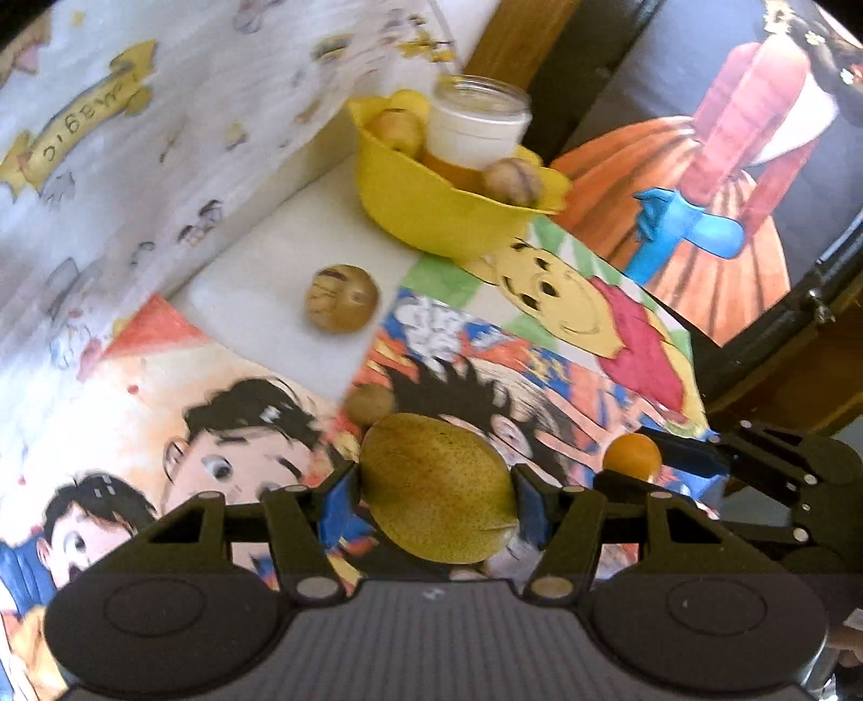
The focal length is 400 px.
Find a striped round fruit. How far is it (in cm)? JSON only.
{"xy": [341, 298], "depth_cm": 23.9}
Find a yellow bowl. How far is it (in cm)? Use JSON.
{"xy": [432, 216], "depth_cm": 29.3}
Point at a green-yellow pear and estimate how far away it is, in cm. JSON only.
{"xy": [438, 488], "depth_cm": 12.4}
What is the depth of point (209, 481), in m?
0.181
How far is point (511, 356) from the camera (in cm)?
31.0
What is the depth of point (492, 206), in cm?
26.8
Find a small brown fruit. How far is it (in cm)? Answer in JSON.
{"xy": [370, 405], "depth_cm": 22.7}
